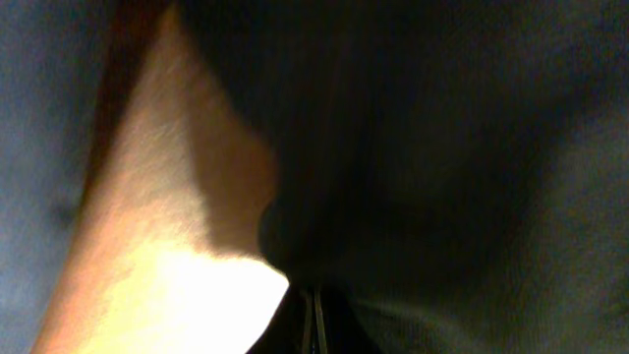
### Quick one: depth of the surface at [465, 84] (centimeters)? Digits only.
8.0

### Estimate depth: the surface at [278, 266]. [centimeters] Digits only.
9.8

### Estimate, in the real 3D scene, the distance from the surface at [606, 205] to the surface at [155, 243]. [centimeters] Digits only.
13.1

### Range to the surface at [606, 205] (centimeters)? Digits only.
9.1

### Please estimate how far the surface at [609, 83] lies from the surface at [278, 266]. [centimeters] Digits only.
9.9

